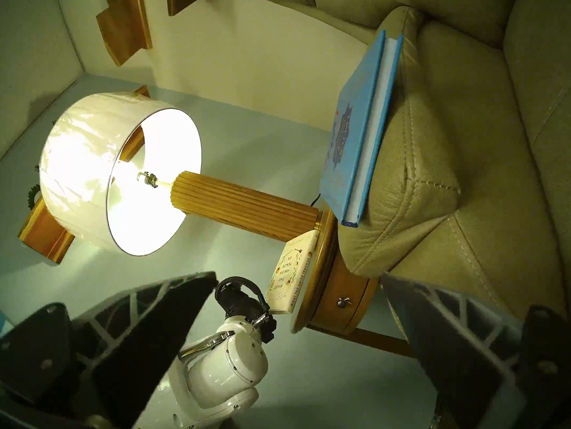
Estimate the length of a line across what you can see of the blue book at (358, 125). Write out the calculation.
Actual span ≈ 15.9 cm
Opposite edges: (337, 219), (380, 31)
Span in pixels = √((380 − 337)² + (219 − 31)²) = 193 px
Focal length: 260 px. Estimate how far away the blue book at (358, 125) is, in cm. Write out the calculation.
Distance = focal length × actual span ÷ span in pixels = 260 × 15.9 ÷ 193 = 21.4 cm
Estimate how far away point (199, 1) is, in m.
1.03
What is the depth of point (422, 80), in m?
0.24
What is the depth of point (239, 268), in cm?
100.9
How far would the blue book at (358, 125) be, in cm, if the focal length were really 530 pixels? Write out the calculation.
Distance = focal length × actual span ÷ span in pixels = 530 × 15.9 ÷ 193 = 43.7 cm
